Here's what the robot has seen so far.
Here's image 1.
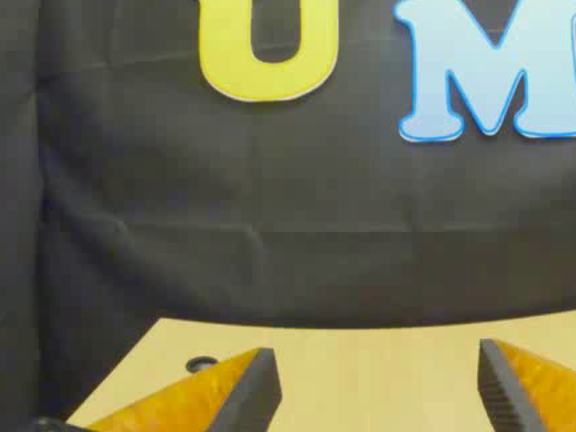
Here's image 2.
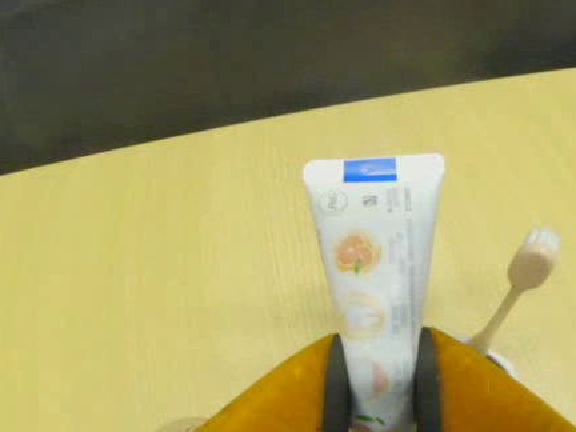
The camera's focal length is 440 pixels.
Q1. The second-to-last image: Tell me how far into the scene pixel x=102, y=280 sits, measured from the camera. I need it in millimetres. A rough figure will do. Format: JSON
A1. {"result_mm": 929}

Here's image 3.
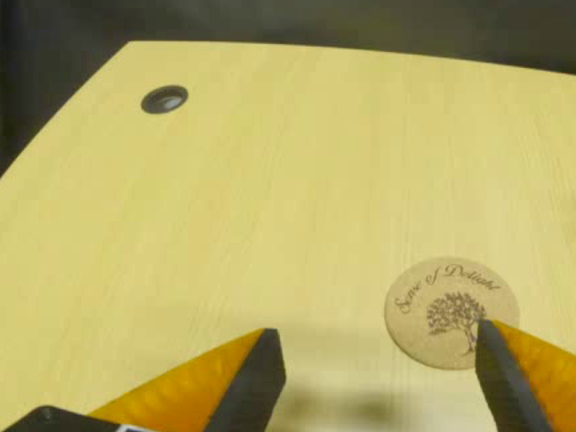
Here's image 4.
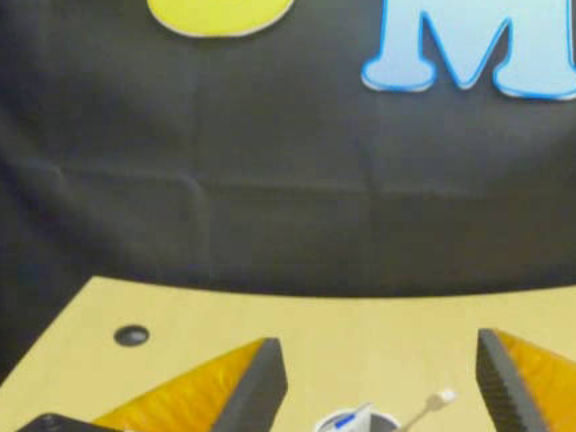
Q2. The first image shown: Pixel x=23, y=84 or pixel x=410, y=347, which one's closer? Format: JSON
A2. {"result": "pixel x=410, y=347"}

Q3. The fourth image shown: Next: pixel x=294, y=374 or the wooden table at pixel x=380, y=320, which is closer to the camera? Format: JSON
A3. {"result": "pixel x=294, y=374"}

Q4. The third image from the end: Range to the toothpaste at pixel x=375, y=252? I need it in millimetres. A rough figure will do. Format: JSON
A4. {"result_mm": 114}

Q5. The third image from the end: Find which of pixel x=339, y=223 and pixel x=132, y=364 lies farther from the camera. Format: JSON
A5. {"result": "pixel x=132, y=364"}

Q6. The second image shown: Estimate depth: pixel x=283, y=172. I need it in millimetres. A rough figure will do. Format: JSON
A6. {"result_mm": 415}

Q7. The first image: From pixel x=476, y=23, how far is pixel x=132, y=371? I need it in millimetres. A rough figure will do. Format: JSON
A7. {"result_mm": 966}

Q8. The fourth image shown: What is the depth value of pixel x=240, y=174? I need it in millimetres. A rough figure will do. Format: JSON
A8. {"result_mm": 696}

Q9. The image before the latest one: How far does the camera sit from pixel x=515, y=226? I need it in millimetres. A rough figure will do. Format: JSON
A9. {"result_mm": 315}

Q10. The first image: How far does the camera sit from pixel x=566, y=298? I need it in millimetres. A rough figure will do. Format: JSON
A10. {"result_mm": 703}

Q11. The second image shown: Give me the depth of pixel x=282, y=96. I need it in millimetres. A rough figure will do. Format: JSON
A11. {"result_mm": 499}

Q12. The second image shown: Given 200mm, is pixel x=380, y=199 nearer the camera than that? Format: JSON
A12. {"result": true}

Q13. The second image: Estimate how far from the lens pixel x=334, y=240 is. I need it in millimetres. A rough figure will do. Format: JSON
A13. {"result_mm": 116}

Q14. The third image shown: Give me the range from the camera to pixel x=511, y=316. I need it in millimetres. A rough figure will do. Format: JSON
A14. {"result_mm": 262}

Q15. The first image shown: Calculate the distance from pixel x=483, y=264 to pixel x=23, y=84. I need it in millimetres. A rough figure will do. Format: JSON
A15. {"result_mm": 1156}

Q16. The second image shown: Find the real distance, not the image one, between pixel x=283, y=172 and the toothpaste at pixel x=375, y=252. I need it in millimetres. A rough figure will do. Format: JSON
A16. {"result_mm": 308}

